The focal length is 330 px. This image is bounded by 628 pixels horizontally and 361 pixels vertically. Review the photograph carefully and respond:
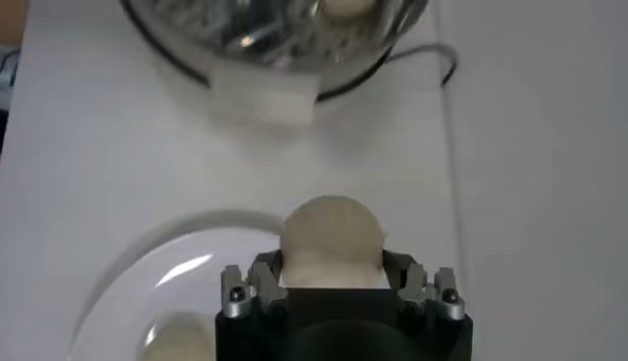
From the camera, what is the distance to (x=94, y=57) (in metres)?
0.41

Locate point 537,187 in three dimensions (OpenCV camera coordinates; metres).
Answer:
(0.383, 0.006, 0.563)

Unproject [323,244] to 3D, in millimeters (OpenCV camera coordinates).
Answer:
(4, 41, 220)

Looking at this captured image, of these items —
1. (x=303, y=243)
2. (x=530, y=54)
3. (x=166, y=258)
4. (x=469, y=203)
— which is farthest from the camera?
(x=530, y=54)

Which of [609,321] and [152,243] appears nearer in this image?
[152,243]

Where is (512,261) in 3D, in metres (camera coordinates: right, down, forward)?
(0.314, 0.124, 0.520)

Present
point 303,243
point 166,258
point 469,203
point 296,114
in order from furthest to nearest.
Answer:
point 469,203 → point 166,258 → point 296,114 → point 303,243

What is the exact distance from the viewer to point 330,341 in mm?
125

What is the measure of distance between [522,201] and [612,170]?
9.43 inches

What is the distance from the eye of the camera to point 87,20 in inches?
16.55

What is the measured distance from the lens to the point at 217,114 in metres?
0.44

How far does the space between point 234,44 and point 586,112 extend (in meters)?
0.69

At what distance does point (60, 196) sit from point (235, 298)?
34.6 centimetres

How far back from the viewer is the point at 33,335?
33.8 cm

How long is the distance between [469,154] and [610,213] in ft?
1.03

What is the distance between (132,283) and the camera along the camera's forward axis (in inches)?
13.87

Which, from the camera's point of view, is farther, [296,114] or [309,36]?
[309,36]

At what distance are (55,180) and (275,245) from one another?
26.4 cm

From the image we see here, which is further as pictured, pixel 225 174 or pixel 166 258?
pixel 225 174

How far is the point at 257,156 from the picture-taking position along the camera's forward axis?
44.4 centimetres

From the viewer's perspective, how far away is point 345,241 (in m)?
0.22

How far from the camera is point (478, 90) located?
572 mm

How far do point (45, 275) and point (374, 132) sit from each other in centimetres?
44.9
